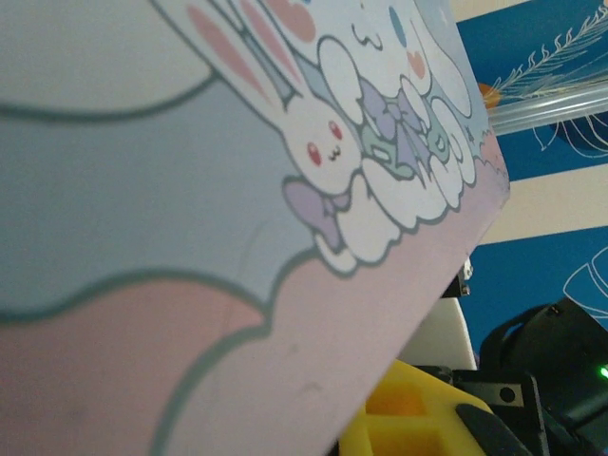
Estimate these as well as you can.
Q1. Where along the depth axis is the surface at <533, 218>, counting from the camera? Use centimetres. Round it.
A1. That's 69 centimeters.

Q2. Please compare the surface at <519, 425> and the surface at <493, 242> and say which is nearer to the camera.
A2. That's the surface at <519, 425>.

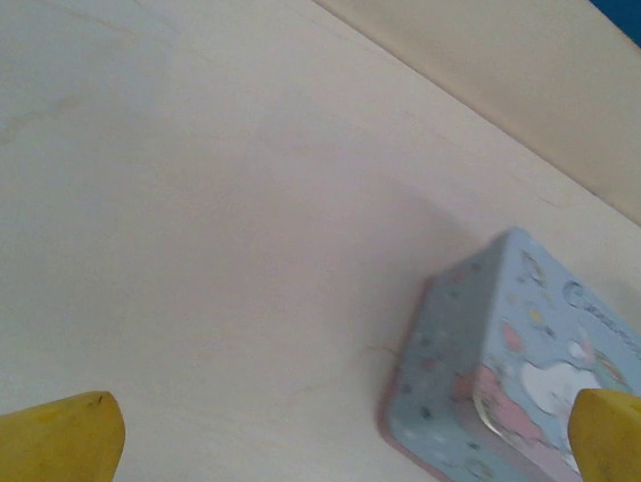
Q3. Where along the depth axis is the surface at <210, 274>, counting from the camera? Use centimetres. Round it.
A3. That's 23 centimeters.

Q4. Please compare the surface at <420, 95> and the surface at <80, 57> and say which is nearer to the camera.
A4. That's the surface at <80, 57>.

